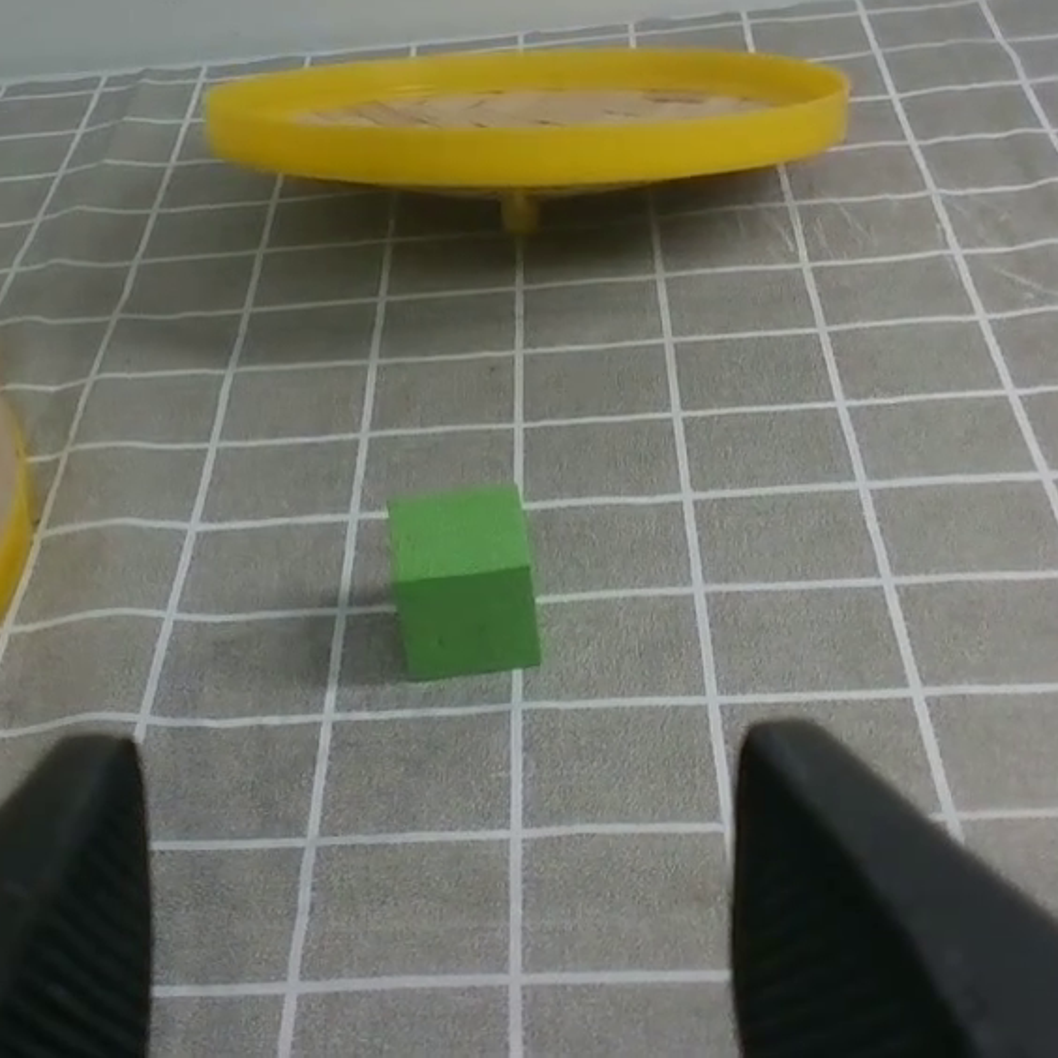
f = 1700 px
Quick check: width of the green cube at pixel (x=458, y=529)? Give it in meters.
~0.034 meters
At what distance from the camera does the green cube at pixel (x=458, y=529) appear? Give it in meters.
~0.427 meters
